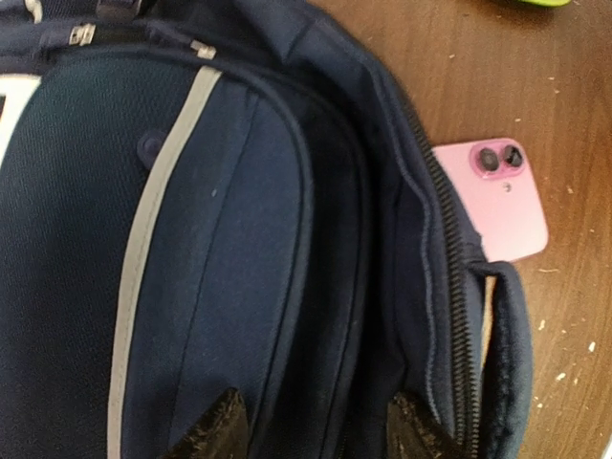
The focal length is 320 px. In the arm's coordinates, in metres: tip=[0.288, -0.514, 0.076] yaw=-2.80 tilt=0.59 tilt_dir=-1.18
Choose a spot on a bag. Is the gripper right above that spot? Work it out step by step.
Bag: pixel (234, 224)
Spot straight below the gripper: (318, 395)
Offset right in the image ≈ -0.029 m
Offset up in the image ≈ 0.060 m
Image right, in the arm's axes = (cos(yaw), sin(yaw)) = (cos(-2.80), sin(-2.80)) = (-0.942, -0.335)
Image up, in the arm's axes = (-sin(yaw), cos(yaw)) = (0.335, -0.942)
Move = offset right × image right + offset up × image up = -0.029 × (-0.942, -0.335) + 0.060 × (0.335, -0.942) = (0.047, -0.047) m
New position = tip + move = (0.288, -0.514) + (0.047, -0.047) = (0.335, -0.561) m
Length of the move = √(0.047² + (-0.047)²) = 0.066 m
Lined up (within 0.02 m)? 0.066 ≥ 0.02, so no
